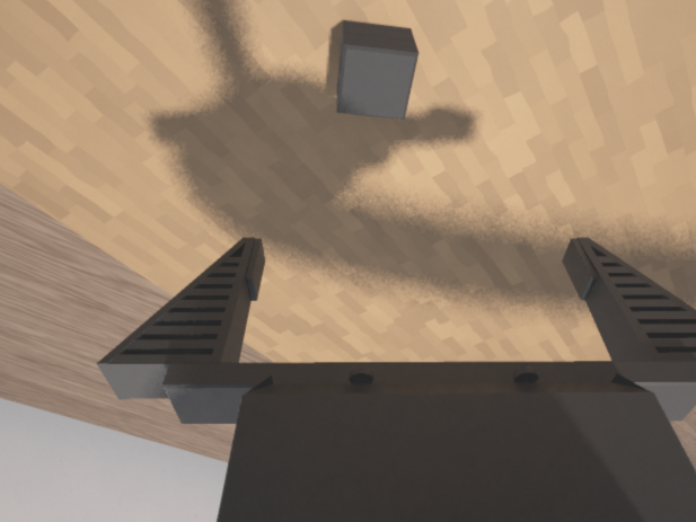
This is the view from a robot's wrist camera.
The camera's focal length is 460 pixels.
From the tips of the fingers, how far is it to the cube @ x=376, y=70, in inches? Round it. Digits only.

4

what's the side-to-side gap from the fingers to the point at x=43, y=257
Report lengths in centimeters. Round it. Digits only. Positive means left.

23

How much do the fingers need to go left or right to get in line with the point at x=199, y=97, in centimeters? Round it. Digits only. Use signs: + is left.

10

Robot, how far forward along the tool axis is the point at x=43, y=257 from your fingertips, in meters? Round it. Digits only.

0.13

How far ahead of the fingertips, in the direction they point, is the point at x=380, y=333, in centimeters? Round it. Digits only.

13

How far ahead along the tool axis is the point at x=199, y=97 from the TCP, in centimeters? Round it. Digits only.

13

